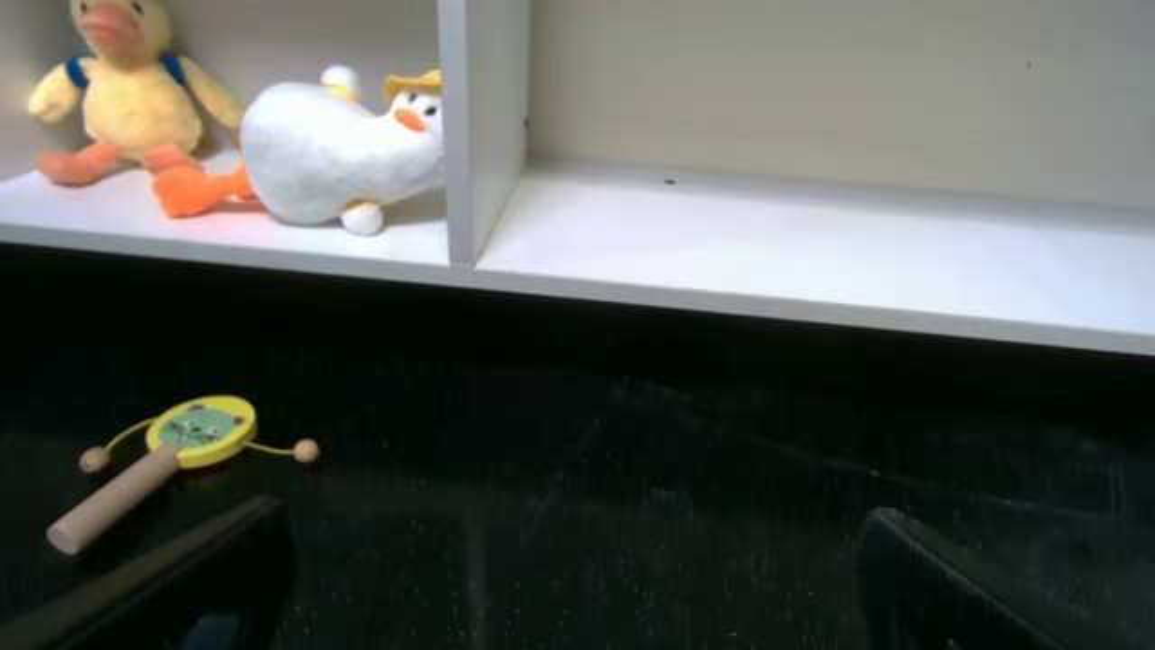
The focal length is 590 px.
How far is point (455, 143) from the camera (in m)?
0.283
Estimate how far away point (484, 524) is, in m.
0.284
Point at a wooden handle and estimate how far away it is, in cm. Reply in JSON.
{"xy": [172, 452], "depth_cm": 29.2}
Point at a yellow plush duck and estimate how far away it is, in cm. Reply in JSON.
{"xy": [123, 91], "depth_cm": 37.5}
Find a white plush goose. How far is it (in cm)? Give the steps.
Pixel: (343, 154)
Opposite edges: (298, 223), (301, 84)
Apparent size = √((301 − 298)² + (223 − 84)²) = 139 px
Real size ≈ 7.6 cm
Distance from the camera = focal length × real size ÷ apparent size = 590 × 7.6 ÷ 139 = 32.3 cm
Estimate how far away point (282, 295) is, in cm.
44.9
